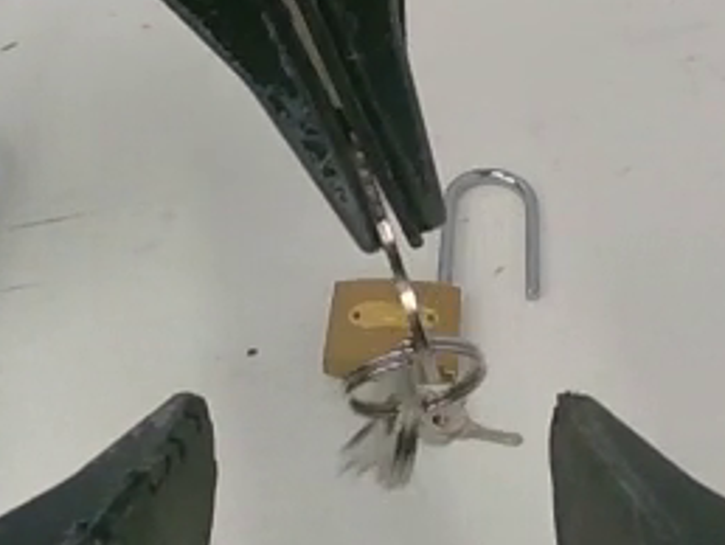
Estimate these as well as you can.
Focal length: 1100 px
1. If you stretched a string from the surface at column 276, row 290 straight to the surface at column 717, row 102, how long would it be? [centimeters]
around 25.6 cm
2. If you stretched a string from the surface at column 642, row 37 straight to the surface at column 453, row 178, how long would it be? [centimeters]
around 15.7 cm
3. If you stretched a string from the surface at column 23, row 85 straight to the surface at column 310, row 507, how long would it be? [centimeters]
around 32.1 cm
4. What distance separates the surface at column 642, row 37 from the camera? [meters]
around 0.613 m
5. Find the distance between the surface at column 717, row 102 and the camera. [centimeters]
around 57.3 cm
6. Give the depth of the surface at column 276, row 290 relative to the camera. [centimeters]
around 50.8 cm
